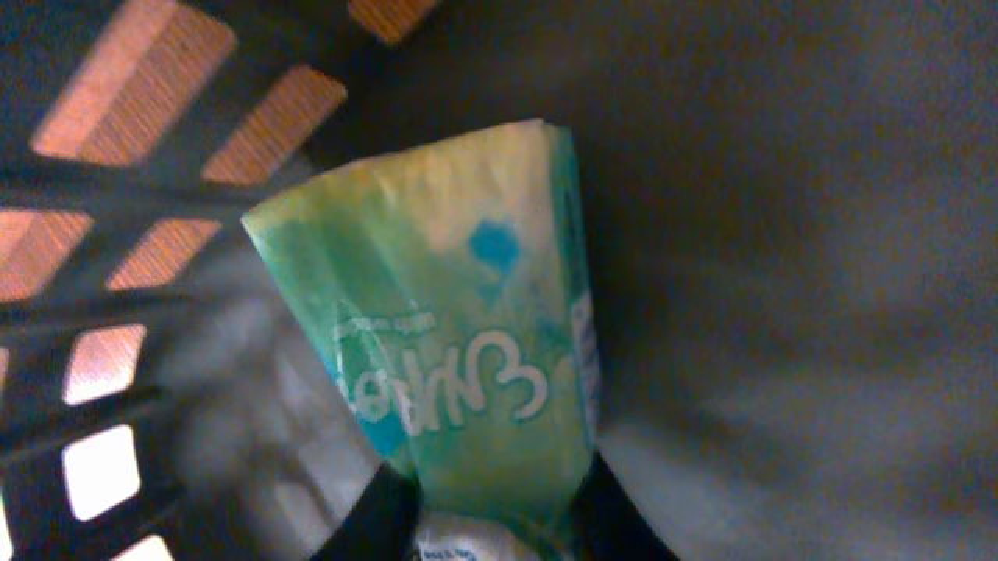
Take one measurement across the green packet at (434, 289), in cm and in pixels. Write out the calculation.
Actual size ≈ 5.6 cm
Opposite edges: (400, 154), (493, 519)
Size in the image = √((493 - 400)² + (519 - 154)²) = 377 px
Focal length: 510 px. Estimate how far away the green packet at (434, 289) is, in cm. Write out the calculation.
Distance = focal length × actual size / size in the image = 510 × 5.6 / 377 = 7.6 cm
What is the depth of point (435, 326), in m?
0.072
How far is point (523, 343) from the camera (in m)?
0.073
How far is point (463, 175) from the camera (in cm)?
6.9
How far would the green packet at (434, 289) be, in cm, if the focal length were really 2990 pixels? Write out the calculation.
Distance = focal length × actual size / size in the image = 2990 × 5.6 / 377 = 44.4 cm
